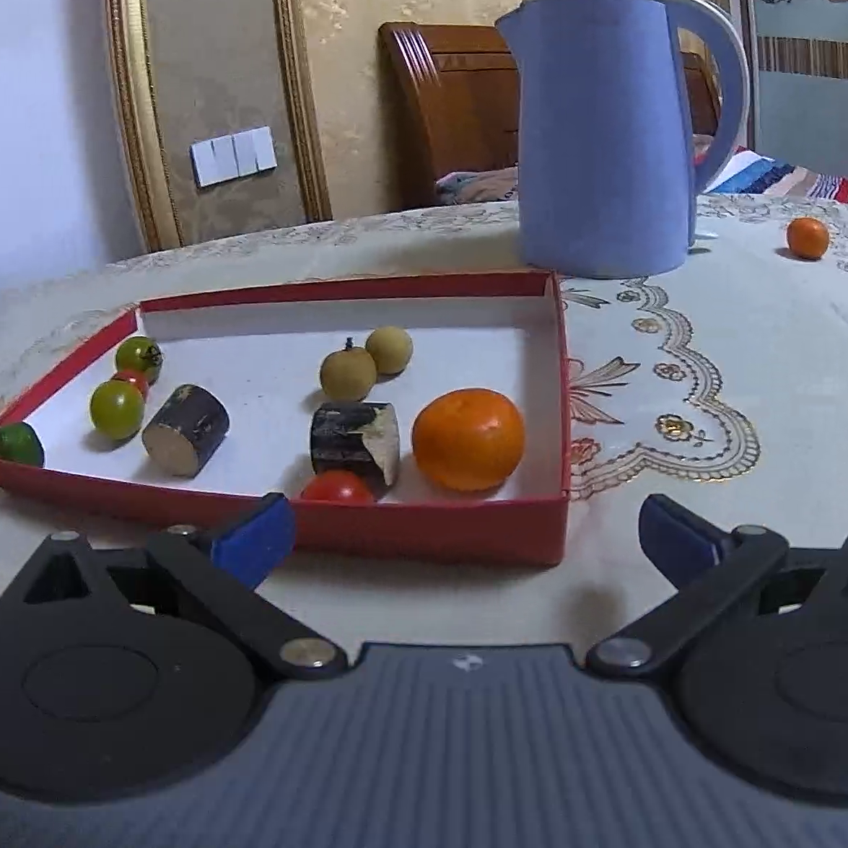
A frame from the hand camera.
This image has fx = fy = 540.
the orange at pixel <471, 432> est. width (mm) ... 43
the tray at pixel <255, 348> / the kettle at pixel <611, 181> distance (mm) ... 286
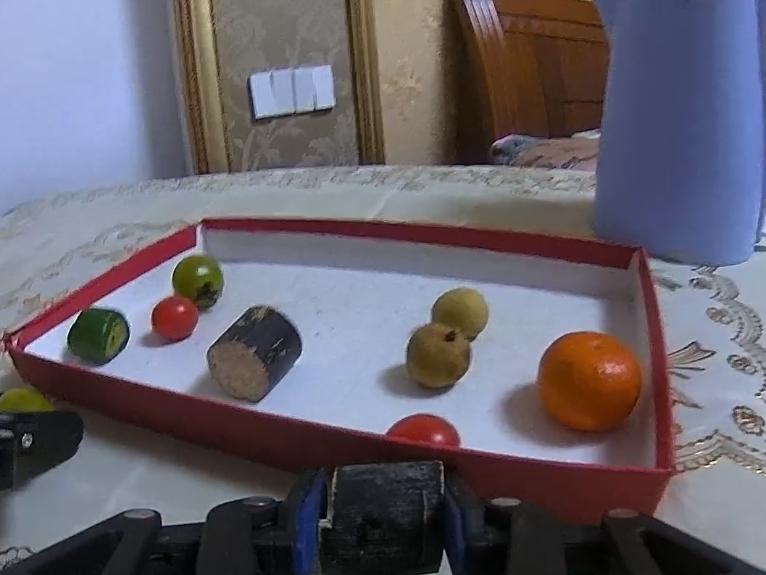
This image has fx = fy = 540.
the brownish fruit at pixel <438, 355> est. width (mm) ... 29
the orange at pixel <586, 375> / the brownish fruit at pixel <438, 355> distance (mm) ... 65
